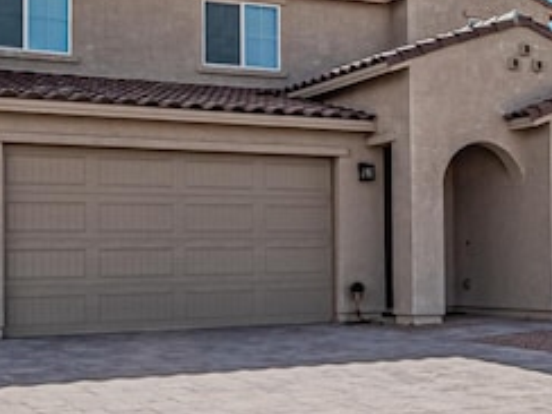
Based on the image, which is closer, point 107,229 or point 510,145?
point 107,229

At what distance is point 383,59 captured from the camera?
50.8 feet

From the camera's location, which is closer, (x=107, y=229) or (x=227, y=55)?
(x=107, y=229)

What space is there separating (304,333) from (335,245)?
2.11 meters

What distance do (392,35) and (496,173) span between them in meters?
3.92

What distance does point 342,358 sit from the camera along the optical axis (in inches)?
450

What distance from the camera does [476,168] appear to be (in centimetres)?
1712

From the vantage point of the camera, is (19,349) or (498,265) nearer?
(19,349)

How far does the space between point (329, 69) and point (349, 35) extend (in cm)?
89

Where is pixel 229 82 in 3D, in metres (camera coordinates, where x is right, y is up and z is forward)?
(-0.85, 2.26, 17.25)

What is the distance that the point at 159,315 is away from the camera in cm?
1417

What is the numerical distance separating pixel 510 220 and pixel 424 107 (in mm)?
2696

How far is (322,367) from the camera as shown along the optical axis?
1068 centimetres

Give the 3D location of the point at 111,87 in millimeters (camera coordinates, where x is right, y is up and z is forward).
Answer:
(-2600, 1902, 14852)

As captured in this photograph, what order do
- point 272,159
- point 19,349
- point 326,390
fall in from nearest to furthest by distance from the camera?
point 326,390 < point 19,349 < point 272,159

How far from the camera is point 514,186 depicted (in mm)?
16400

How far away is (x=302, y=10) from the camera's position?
18.0 metres

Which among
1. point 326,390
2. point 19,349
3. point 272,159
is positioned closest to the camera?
point 326,390

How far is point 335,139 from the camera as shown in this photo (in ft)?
50.8

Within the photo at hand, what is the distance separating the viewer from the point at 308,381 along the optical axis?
32.0 feet

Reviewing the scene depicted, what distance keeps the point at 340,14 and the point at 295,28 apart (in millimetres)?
1070

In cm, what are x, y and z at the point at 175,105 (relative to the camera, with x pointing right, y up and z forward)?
(-148, 150, 1387)

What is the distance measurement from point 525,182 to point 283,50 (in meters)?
4.89
